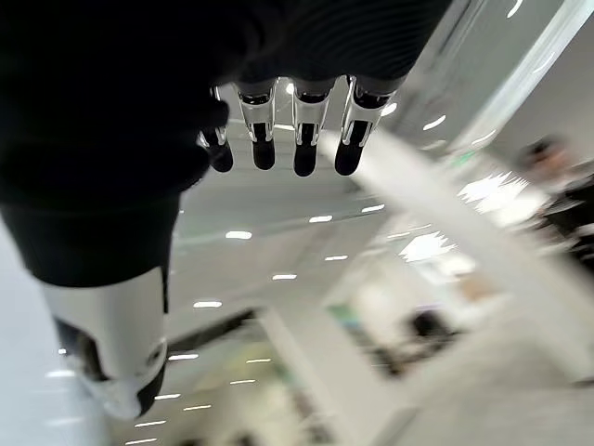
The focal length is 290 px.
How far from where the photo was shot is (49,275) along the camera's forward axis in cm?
6.8

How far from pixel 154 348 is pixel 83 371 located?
0.022m

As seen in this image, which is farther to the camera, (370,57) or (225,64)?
(370,57)

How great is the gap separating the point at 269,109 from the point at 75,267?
0.116 meters

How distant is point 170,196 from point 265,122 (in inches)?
4.15

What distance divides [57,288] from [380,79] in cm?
10.8

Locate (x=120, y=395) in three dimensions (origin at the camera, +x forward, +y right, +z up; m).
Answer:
(0.109, -0.060, -0.059)

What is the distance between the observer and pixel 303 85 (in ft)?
0.374

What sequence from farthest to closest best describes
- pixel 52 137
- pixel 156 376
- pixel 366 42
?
pixel 156 376, pixel 366 42, pixel 52 137

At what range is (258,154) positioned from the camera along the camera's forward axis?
0.194 m

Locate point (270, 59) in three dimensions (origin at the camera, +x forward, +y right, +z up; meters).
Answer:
(0.080, -0.003, 0.048)

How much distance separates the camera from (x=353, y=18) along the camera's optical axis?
7.0cm

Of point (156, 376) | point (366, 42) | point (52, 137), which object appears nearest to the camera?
point (52, 137)

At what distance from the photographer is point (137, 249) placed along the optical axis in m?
0.064

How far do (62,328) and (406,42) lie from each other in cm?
12.1

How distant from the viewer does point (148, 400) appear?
0.118m

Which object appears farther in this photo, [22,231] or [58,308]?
[58,308]

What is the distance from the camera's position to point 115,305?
0.080 meters

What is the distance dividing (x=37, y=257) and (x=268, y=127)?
12.6cm

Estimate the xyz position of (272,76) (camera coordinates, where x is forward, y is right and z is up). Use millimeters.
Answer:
(90, -3, 49)

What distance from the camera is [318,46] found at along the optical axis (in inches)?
3.01

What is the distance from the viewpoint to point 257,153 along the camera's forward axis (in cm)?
19.4

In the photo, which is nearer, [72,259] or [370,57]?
[72,259]
